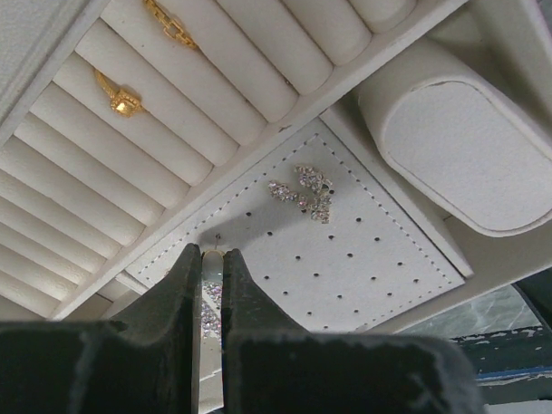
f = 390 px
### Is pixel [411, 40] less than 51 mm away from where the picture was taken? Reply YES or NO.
NO

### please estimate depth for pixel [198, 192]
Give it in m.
0.136 m

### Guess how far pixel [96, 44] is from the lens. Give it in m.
0.110 m

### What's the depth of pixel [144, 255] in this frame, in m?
0.154 m

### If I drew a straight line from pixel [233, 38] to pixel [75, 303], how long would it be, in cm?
13.3 cm

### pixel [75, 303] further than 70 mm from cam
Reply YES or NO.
YES

